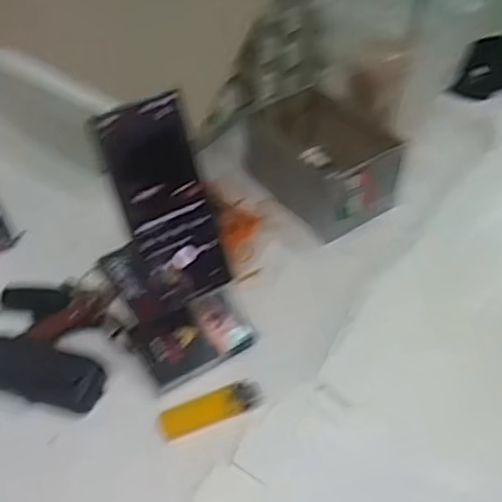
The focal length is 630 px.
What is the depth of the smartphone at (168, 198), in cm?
48.9
